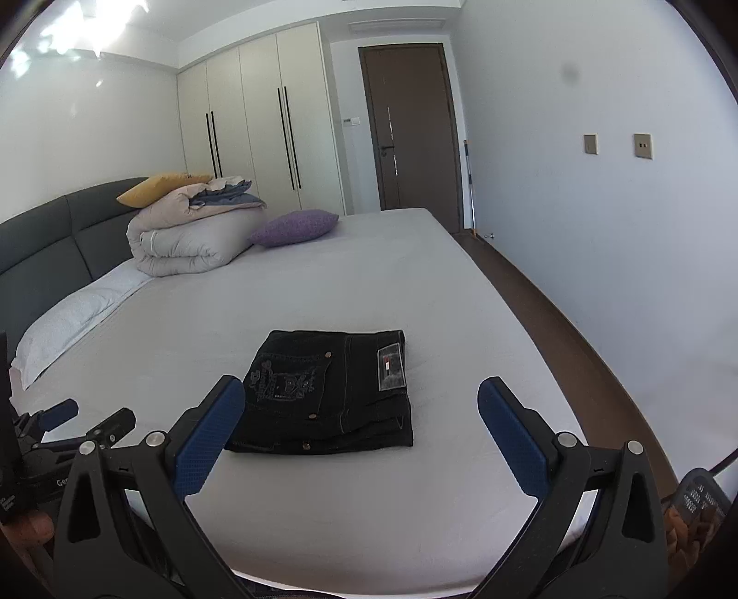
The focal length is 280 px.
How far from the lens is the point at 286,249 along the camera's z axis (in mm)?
1175

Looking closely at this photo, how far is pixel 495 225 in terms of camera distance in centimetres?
220.0

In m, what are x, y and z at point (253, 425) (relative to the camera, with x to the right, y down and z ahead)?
(-0.146, 0.167, 0.337)

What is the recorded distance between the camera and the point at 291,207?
243.7cm

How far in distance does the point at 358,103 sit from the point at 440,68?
97.6 centimetres

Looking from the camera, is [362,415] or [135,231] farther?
[135,231]

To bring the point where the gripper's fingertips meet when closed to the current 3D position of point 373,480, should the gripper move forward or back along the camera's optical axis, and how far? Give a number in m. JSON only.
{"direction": "forward", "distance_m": 0.148}

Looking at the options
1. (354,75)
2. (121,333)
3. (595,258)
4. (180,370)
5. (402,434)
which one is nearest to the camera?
(402,434)

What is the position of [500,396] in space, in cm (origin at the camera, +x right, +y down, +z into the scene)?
(5.1, 3.6, 9.4)

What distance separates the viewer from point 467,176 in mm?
2686

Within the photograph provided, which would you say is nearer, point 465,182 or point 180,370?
point 180,370

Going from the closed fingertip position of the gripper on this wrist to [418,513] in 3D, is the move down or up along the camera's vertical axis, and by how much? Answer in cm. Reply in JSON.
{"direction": "down", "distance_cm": 18.4}

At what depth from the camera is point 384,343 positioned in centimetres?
43.9

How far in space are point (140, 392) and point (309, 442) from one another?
0.416 m

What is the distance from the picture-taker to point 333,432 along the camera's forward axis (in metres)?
0.326

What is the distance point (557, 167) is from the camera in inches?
43.78

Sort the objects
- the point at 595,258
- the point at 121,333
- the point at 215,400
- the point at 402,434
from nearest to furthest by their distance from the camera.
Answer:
the point at 215,400 < the point at 402,434 < the point at 121,333 < the point at 595,258

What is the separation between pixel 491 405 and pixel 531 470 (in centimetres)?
3.5

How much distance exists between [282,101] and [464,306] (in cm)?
240.5

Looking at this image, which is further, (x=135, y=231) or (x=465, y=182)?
(x=465, y=182)

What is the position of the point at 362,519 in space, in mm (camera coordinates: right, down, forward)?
(-1, 228, 234)

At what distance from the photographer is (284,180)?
7.634 feet

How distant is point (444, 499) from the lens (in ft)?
0.791

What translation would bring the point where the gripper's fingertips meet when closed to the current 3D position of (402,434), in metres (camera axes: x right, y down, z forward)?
(0.047, 0.125, 0.188)

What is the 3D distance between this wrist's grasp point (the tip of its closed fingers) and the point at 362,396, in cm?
25.7

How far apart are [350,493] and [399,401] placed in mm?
132

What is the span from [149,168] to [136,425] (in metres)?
2.344
